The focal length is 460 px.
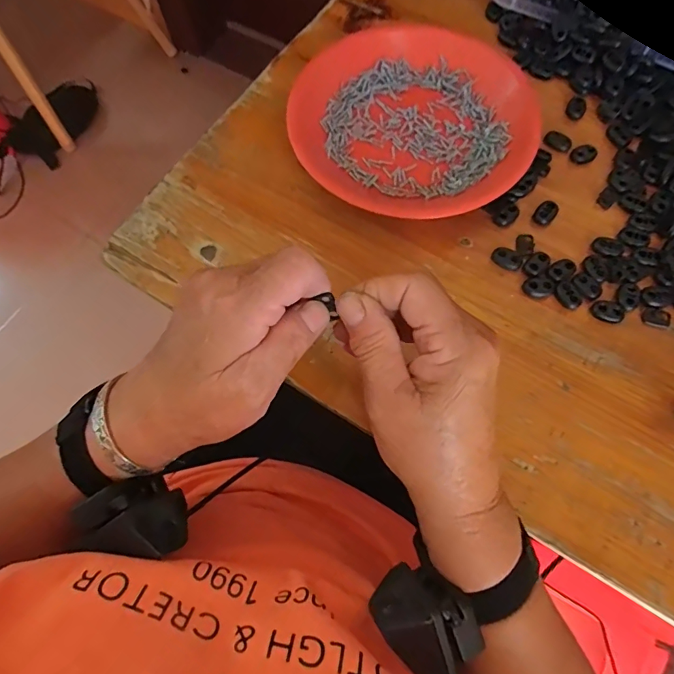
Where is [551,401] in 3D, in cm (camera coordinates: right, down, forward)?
(14.5, 4.4, 30.9)

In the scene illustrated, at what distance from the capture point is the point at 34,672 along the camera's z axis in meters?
0.168

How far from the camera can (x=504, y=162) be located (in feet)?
1.171

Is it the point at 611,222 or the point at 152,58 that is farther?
the point at 152,58

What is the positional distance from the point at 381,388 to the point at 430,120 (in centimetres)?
27.7

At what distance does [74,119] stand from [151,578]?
1607mm

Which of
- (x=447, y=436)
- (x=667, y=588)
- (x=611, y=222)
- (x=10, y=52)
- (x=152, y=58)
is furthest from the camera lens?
(x=152, y=58)

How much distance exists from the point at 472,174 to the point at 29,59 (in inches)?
63.97

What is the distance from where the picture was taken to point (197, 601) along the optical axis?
0.689ft

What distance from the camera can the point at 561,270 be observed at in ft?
1.095

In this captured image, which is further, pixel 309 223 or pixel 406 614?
pixel 309 223

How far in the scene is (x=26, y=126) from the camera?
1.354 meters

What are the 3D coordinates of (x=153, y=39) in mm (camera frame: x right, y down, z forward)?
(-595, -967, 1490)

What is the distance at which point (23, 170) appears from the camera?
1344 mm

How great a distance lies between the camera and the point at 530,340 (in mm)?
324

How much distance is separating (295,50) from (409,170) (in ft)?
0.562

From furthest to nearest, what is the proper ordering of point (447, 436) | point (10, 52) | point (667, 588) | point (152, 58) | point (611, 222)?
1. point (152, 58)
2. point (10, 52)
3. point (611, 222)
4. point (667, 588)
5. point (447, 436)

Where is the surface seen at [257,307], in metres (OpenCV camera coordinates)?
(-0.035, -0.013, 0.202)

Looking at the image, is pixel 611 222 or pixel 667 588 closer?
pixel 667 588

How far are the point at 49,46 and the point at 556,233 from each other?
5.670ft

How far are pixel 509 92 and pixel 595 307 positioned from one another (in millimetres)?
197

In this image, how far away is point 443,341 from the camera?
20.6cm

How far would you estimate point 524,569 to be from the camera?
237mm
